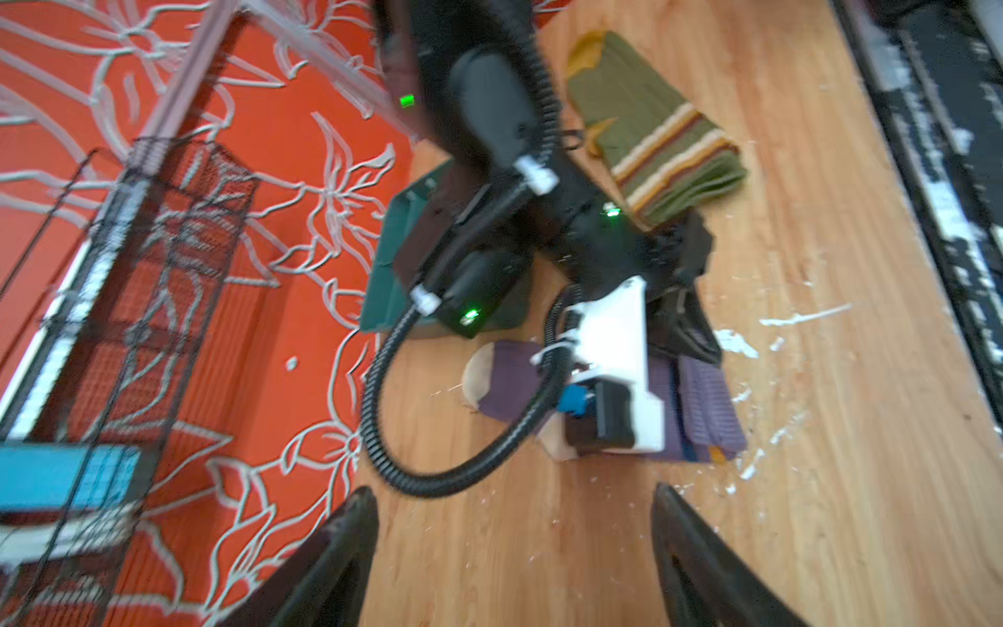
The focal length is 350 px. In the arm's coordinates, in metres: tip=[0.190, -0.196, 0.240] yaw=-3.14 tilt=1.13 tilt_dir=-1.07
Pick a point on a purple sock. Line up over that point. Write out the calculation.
Purple sock: pixel (706, 401)
Going straight down, the gripper lands at: (742, 491)
Gap right in the picture ≈ -0.004 m
Gap up in the picture ≈ 0.055 m
Picture right, in the arm's axes = (cos(yaw), sin(yaw)) = (cos(-3.14), sin(-3.14)) = (-1.000, -0.002)
Picture up, in the arm's axes = (-sin(yaw), cos(yaw)) = (0.002, -1.000)
Move = gap right × picture right + gap up × picture up = -0.004 × (-1.000, -0.002) + 0.055 × (0.002, -1.000) = (0.004, -0.055) m
New position = tip + move = (0.190, -0.196) + (0.004, -0.055) = (0.194, -0.251) m
Length of the move = √(0.004² + (-0.055)²) = 0.055 m
Already lined up (within 0.02 m)? 0.055 ≥ 0.02, so no
